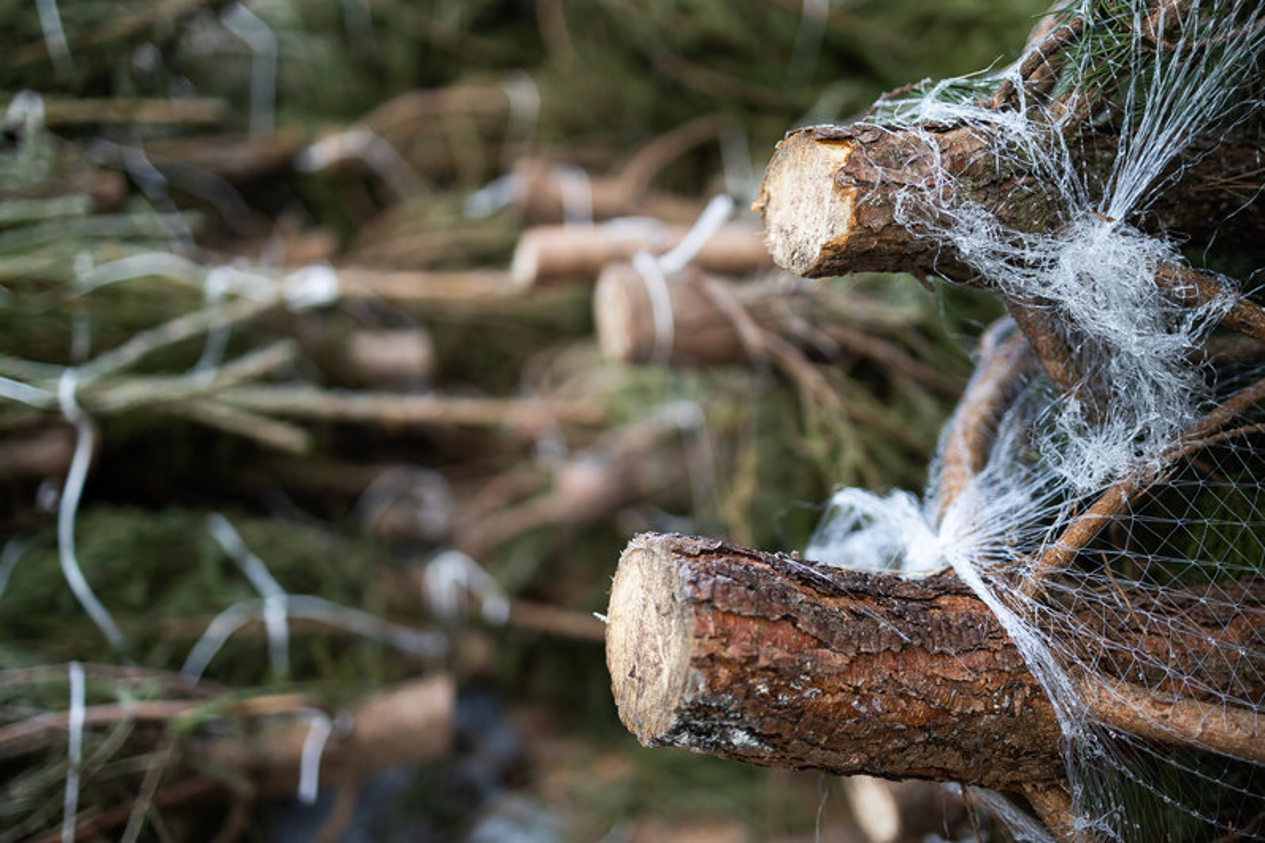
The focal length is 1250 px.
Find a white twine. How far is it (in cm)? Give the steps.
Position in the image: (73, 507)
Opposite edges: (64, 371), (114, 647)
Span in pixels = √((114 − 64)² + (647 − 371)²) = 280 px
Physical span ≈ 21.0 cm
Distance from the camera = focal length × physical span / span in pixels = 1250 × 21.0 / 280 = 93.8 cm
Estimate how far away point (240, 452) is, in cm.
122.4
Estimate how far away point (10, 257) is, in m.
0.975
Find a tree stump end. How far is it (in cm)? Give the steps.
Position in the image: (647, 640)
Opposite edges: (641, 536), (649, 745)
Span in pixels = √((649 − 641)² + (745 − 536)²) = 209 px
Physical span ≈ 8.4 cm
Distance from the camera = focal length × physical span / span in pixels = 1250 × 8.4 / 209 = 50.2 cm
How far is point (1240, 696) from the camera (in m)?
0.509
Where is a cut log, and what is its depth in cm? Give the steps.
Position in the image: (820, 667)
Opposite edges: (611, 617), (1058, 724)
Span in pixels = √((1058 − 611)² + (724 − 617)²) = 460 px
Physical span ≈ 18.4 cm
Distance from the camera = focal length × physical span / span in pixels = 1250 × 18.4 / 460 = 50.0 cm
